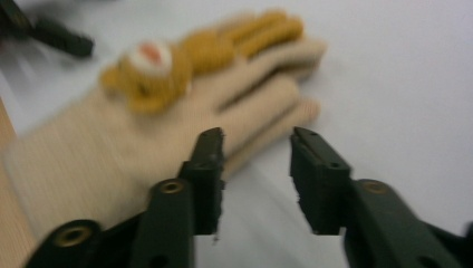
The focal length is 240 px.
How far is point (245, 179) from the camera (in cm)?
14.6
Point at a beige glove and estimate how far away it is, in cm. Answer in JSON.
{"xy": [240, 96], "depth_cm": 15.1}
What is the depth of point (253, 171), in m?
0.148
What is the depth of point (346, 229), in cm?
6.8
